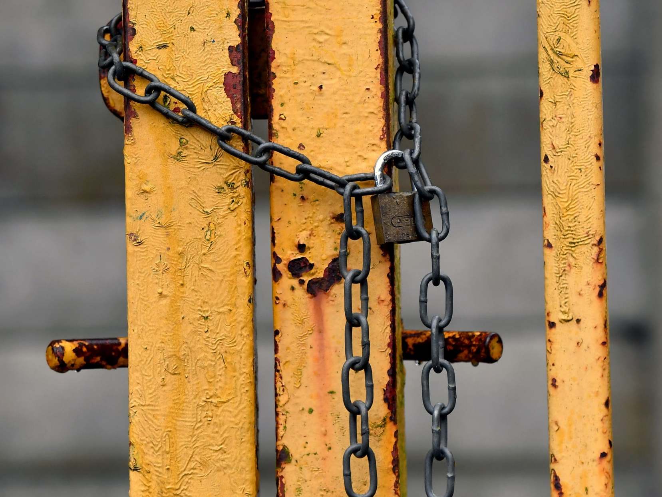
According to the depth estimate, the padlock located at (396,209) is 0.635 metres from the camera.
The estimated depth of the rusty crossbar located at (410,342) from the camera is 0.705 metres.
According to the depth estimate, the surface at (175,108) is 0.657 metres from the camera.
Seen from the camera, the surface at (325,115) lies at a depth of 0.661 metres.
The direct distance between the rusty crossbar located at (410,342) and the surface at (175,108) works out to 0.251 metres.
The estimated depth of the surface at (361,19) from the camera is 0.659 metres.
